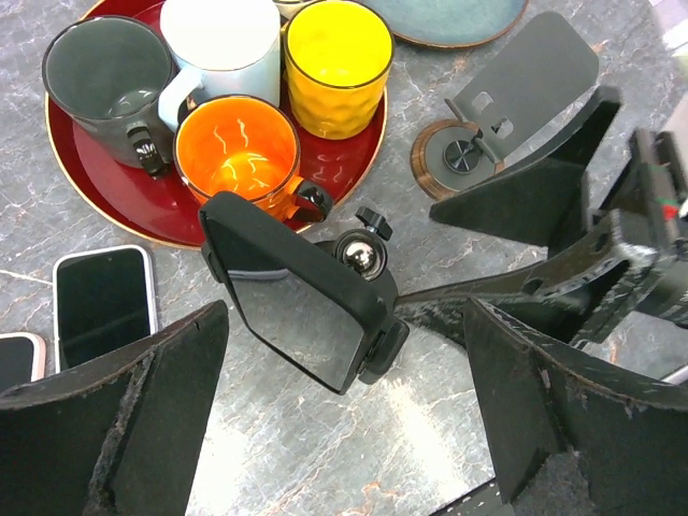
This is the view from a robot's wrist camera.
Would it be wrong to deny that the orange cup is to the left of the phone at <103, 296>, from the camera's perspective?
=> no
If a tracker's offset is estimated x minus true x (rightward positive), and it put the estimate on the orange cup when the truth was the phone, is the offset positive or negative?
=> positive
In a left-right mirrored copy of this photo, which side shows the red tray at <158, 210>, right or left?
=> right
